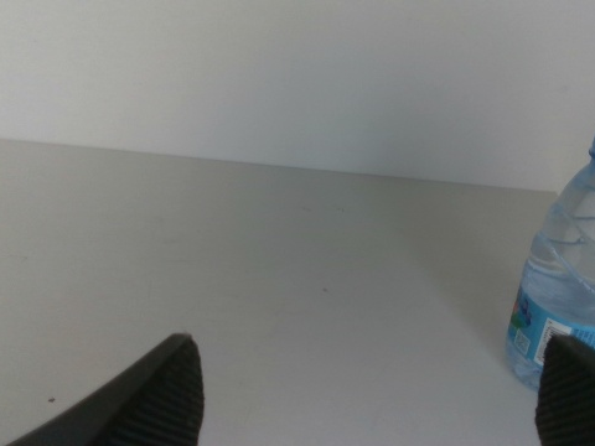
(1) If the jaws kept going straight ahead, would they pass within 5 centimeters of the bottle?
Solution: no
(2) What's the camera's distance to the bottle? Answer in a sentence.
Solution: The bottle sits about 29.7 centimeters away.
